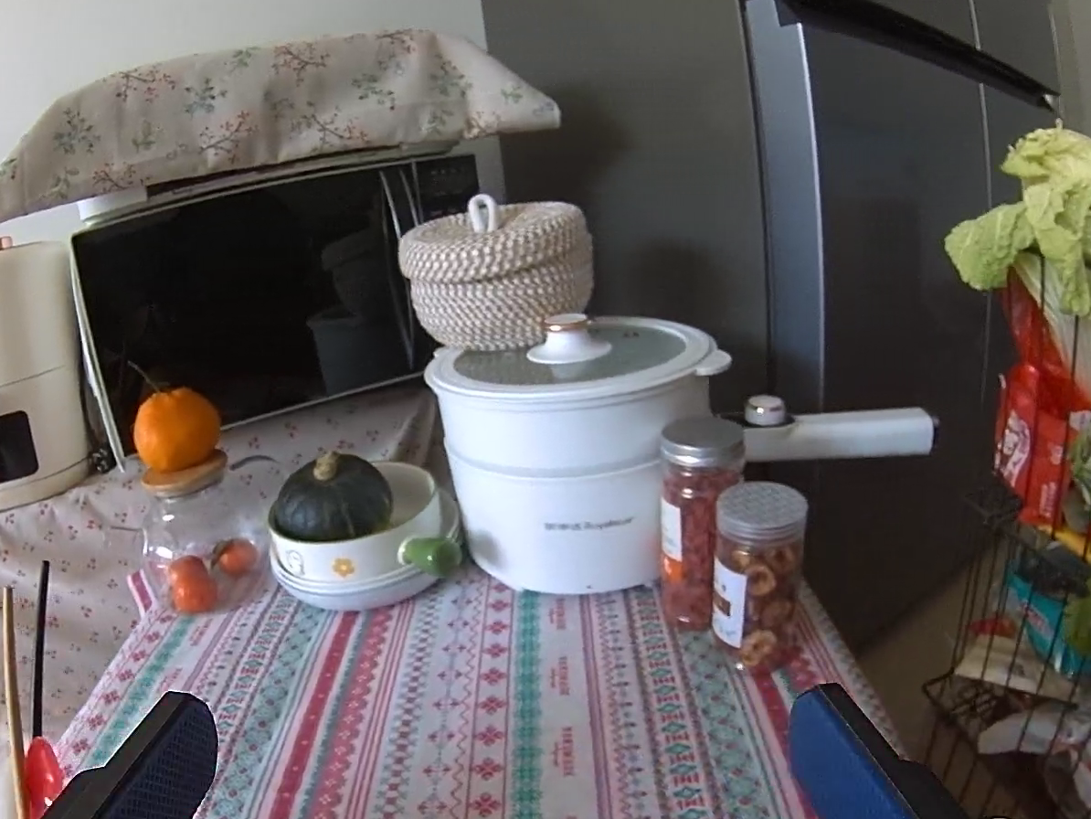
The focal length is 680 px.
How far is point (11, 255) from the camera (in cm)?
56.4
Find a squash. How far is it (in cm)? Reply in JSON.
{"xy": [339, 496], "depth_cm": 54.8}
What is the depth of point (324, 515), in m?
0.539
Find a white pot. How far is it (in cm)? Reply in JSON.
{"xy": [552, 430], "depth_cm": 46.9}
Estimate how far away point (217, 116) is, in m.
0.546
